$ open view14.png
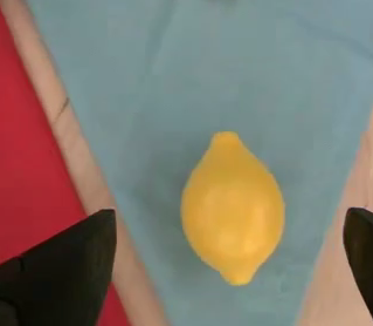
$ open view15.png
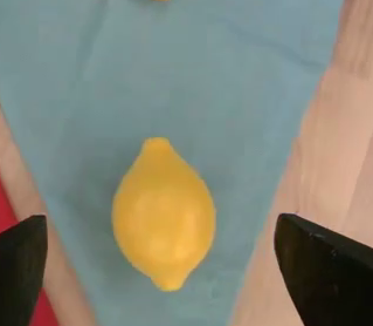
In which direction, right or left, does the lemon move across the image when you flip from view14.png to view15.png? left
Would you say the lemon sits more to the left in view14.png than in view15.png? no
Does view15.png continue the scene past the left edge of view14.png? no
